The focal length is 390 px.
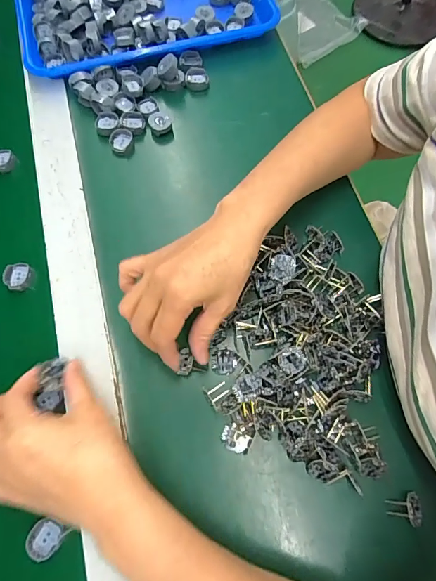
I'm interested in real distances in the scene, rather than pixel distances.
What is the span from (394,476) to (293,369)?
126mm

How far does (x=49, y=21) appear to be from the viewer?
482 millimetres

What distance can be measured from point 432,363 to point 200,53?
456mm

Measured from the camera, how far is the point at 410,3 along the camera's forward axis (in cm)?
140.3

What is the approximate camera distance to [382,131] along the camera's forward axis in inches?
14.47

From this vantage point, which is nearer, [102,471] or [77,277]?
[102,471]

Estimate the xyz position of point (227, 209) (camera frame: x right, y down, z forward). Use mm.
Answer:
(8, -71, 332)

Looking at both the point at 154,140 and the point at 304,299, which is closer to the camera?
the point at 304,299

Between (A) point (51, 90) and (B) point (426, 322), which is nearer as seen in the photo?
(B) point (426, 322)

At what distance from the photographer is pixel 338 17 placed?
145.4 centimetres

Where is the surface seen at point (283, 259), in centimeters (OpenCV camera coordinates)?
(6.5, -3.1, 38.4)

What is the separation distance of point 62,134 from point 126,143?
0.301 ft

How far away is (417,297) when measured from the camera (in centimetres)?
31.7

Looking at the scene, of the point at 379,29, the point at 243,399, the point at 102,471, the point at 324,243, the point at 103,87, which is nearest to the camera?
the point at 102,471

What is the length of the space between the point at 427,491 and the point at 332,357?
131 mm

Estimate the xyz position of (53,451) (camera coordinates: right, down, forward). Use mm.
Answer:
(-109, 106, 275)

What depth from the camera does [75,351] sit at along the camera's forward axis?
391 millimetres

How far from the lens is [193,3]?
514 millimetres

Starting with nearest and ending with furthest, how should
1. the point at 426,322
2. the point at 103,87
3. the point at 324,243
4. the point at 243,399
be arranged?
the point at 426,322
the point at 243,399
the point at 324,243
the point at 103,87

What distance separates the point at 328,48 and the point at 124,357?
4.954ft

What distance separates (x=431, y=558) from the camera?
0.318m

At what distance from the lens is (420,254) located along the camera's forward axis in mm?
323

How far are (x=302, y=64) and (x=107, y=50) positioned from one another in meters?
1.150
